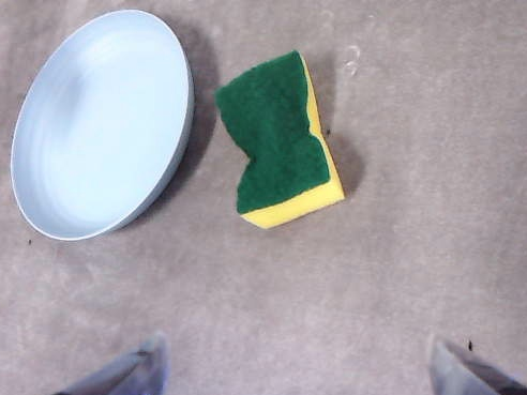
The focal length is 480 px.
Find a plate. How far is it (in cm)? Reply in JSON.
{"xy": [102, 134], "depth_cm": 42.0}
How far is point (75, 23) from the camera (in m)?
0.48
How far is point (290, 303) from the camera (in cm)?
31.8
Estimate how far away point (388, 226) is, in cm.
29.8
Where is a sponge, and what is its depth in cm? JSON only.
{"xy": [289, 181], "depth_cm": 29.4}
